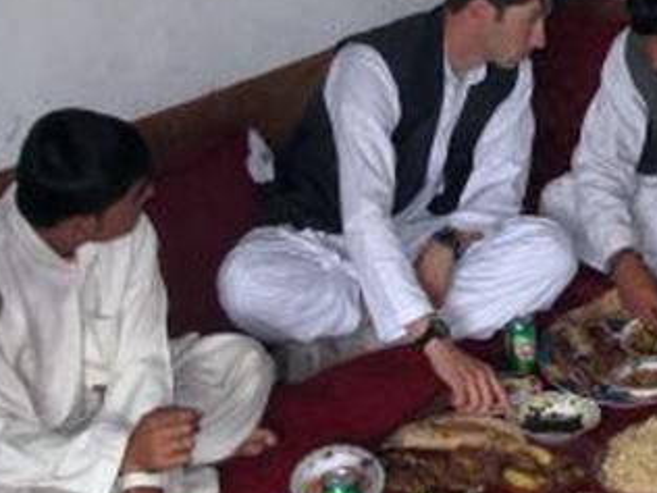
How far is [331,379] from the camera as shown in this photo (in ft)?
14.0

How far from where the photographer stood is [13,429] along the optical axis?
3.50 meters

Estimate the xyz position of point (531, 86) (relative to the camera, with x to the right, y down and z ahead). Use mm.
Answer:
(679, -538, 4787)

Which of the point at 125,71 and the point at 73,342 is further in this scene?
the point at 125,71

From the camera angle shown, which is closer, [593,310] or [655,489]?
[655,489]

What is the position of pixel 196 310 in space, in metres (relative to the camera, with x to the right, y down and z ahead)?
(-0.40, 0.20, 4.52)

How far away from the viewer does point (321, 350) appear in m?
4.53

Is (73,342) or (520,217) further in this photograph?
(520,217)

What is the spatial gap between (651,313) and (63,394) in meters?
1.84

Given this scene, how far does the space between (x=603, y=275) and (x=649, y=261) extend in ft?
0.54

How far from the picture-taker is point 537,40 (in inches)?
174

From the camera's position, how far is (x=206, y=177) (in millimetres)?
4547

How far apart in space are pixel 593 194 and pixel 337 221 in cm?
88

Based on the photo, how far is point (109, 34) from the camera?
4.51 m

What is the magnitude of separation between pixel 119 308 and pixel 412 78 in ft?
4.23

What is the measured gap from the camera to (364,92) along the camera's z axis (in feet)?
14.6

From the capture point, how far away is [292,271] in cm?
443

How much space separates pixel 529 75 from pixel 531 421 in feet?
4.23

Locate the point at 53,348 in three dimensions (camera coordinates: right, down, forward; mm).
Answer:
(-669, 250, 3657)

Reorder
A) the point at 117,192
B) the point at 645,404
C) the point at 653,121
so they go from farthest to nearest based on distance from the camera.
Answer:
the point at 653,121, the point at 645,404, the point at 117,192

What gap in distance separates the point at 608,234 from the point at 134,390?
5.83ft

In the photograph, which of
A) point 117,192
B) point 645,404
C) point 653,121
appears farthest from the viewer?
point 653,121

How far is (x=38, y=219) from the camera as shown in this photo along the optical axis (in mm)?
3469
